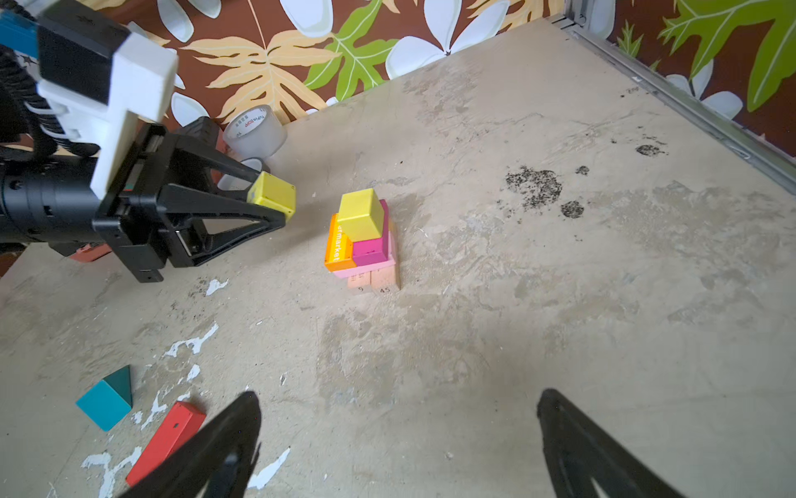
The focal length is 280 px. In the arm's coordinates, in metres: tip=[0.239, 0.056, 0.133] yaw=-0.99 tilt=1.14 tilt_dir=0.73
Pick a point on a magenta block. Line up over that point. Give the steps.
Magenta block: at (370, 247)
Where the gripper would land: (453, 441)
Gap right in the picture ~ -0.048 m
Gap up in the picture ~ 0.131 m
Picture right, in the arm's axes = (cos(yaw), sin(yaw)) = (cos(-0.99), sin(-0.99)) = (0.549, -0.836)
Picture up, in the arm's axes = (-sin(yaw), cos(yaw)) = (0.836, 0.549)
Move = gap right * picture right + gap up * picture up = -0.048 * (0.549, -0.836) + 0.131 * (0.836, 0.549) = (0.083, 0.112) m
New position = tip + move = (0.239, 0.056) + (0.083, 0.112) = (0.322, 0.168) m
Distance to move = sqrt(0.083**2 + 0.112**2) = 0.139 m
Lined up before moving (within 0.02 m)? 0.139 >= 0.02, so no
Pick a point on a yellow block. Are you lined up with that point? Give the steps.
Yellow block: at (274, 196)
Where the gripper would land: (453, 441)
Gap right in the picture ~ -0.107 m
Gap up in the picture ~ 0.150 m
Picture right, in the arm's axes = (cos(yaw), sin(yaw)) = (cos(-0.99), sin(-0.99)) = (0.549, -0.836)
Picture up, in the arm's axes = (-sin(yaw), cos(yaw)) = (0.836, 0.549)
Move = gap right * picture right + gap up * picture up = -0.107 * (0.549, -0.836) + 0.150 * (0.836, 0.549) = (0.067, 0.172) m
New position = tip + move = (0.239, 0.056) + (0.067, 0.172) = (0.306, 0.228) m
Distance to move = sqrt(0.067**2 + 0.172**2) = 0.185 m
Lined up (within 0.02 m)? 0.185 >= 0.02, so no
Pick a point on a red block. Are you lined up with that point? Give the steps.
Red block: at (166, 434)
Where the gripper would land: (453, 441)
Gap right in the picture ~ -0.245 m
Gap up in the picture ~ 0.010 m
Picture right, in the arm's axes = (cos(yaw), sin(yaw)) = (cos(-0.99), sin(-0.99)) = (0.549, -0.836)
Picture up, in the arm's axes = (-sin(yaw), cos(yaw)) = (0.836, 0.549)
Move = gap right * picture right + gap up * picture up = -0.245 * (0.549, -0.836) + 0.010 * (0.836, 0.549) = (-0.126, 0.210) m
New position = tip + move = (0.239, 0.056) + (-0.126, 0.210) = (0.113, 0.266) m
Distance to move = sqrt((-0.126)**2 + 0.210**2) = 0.245 m
Lined up (within 0.02 m)? 0.245 >= 0.02, so no
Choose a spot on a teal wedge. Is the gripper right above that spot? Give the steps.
Teal wedge: at (106, 399)
Where the gripper would land: (453, 441)
Gap right in the picture ~ -0.340 m
Gap up in the picture ~ 0.041 m
Picture right, in the arm's axes = (cos(yaw), sin(yaw)) = (cos(-0.99), sin(-0.99)) = (0.549, -0.836)
Picture up, in the arm's axes = (-sin(yaw), cos(yaw)) = (0.836, 0.549)
Move = gap right * picture right + gap up * picture up = -0.340 * (0.549, -0.836) + 0.041 * (0.836, 0.549) = (-0.152, 0.307) m
New position = tip + move = (0.239, 0.056) + (-0.152, 0.307) = (0.087, 0.363) m
Distance to move = sqrt((-0.152)**2 + 0.307**2) = 0.343 m
Lined up (within 0.02 m)? 0.343 >= 0.02, so no
